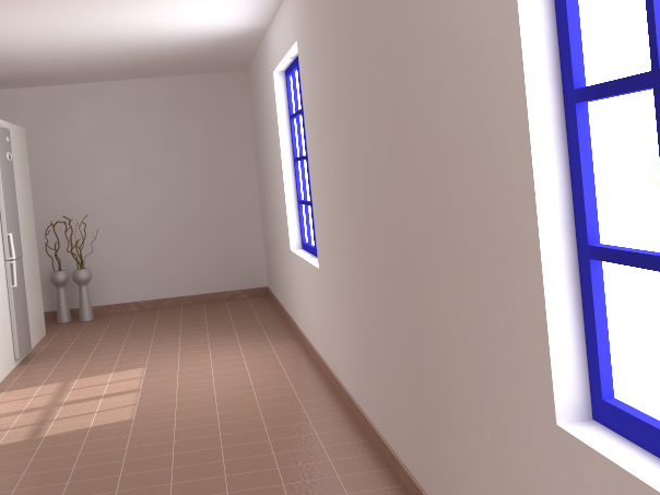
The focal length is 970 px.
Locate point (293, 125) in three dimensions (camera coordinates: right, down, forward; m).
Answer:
(-0.29, -0.97, 7.67)

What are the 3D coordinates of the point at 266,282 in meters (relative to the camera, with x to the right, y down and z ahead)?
(-0.71, 0.38, 10.79)

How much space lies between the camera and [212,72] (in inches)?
413

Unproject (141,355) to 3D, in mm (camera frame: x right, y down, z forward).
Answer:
(-1487, 849, 7751)

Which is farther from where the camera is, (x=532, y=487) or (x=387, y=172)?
(x=387, y=172)

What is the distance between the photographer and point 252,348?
759 centimetres

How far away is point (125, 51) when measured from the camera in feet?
27.2

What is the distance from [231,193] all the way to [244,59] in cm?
169

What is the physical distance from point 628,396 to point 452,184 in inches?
33.4

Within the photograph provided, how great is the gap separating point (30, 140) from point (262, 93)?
2.98 meters

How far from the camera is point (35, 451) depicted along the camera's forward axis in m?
5.16

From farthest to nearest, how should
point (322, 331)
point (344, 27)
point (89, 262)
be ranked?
point (89, 262)
point (322, 331)
point (344, 27)

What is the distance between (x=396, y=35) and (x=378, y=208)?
864 millimetres

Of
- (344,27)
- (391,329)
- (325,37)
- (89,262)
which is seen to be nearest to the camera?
(391,329)

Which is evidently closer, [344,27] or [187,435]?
[344,27]

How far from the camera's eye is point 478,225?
2580 millimetres

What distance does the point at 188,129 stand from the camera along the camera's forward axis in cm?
1056

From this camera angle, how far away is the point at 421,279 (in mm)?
3316

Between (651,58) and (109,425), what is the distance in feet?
14.7

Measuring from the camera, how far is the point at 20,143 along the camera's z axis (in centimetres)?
897

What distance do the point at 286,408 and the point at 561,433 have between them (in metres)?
3.53

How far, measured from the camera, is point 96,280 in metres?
10.5

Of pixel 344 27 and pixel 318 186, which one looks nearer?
pixel 344 27
